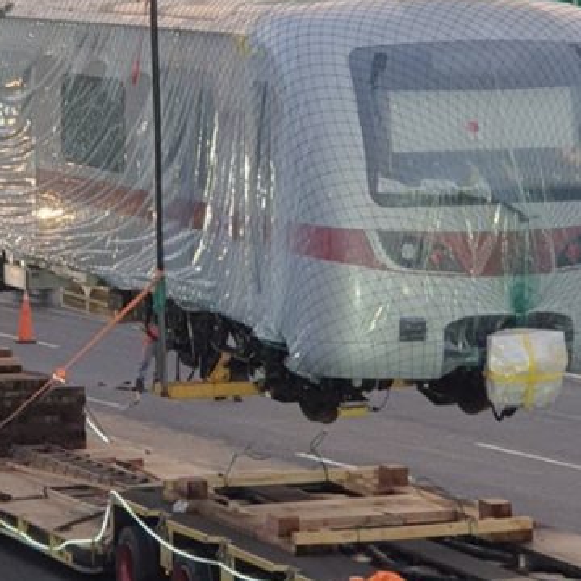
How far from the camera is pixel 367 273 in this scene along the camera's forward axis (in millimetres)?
19436

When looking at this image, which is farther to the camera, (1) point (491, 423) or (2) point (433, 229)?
(1) point (491, 423)

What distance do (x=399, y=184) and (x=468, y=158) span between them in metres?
0.59

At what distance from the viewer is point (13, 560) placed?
26038 mm

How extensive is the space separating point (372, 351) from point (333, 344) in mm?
287

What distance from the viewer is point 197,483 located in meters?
23.0

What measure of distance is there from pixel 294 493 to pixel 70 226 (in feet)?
10.0

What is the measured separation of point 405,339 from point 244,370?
2267mm

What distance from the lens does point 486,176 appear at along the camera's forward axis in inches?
782

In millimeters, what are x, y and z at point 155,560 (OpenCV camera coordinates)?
(-1152, 2307, 23110)

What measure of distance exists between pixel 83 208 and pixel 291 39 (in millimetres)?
4075

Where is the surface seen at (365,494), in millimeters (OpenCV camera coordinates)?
(653, 1779, 23639)

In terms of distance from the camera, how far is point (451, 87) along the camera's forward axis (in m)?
19.9

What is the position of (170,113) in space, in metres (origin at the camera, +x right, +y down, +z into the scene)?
(-0.97, -1.43, 21.82)

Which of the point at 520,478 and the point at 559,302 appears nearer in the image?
the point at 559,302

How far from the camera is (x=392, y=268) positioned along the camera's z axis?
768 inches

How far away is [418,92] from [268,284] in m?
1.81

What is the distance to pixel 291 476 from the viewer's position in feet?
78.3

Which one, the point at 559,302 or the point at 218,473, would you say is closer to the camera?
the point at 559,302

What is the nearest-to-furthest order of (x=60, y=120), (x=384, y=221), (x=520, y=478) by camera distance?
(x=384, y=221) < (x=60, y=120) < (x=520, y=478)

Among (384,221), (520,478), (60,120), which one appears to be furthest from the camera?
(520,478)

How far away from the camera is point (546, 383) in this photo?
64.8 ft

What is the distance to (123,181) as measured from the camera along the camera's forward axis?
22624mm
